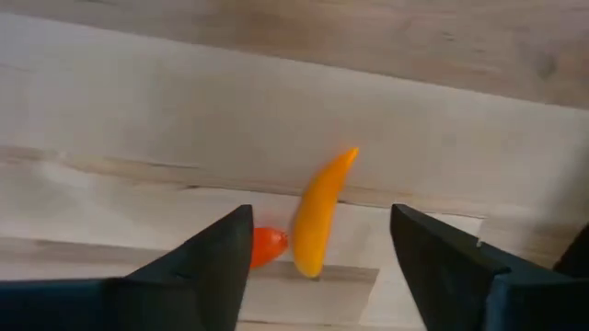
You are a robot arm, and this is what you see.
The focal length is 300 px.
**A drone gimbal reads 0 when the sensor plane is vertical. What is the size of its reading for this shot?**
61°.

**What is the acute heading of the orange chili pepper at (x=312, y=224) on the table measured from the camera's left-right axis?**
74°.

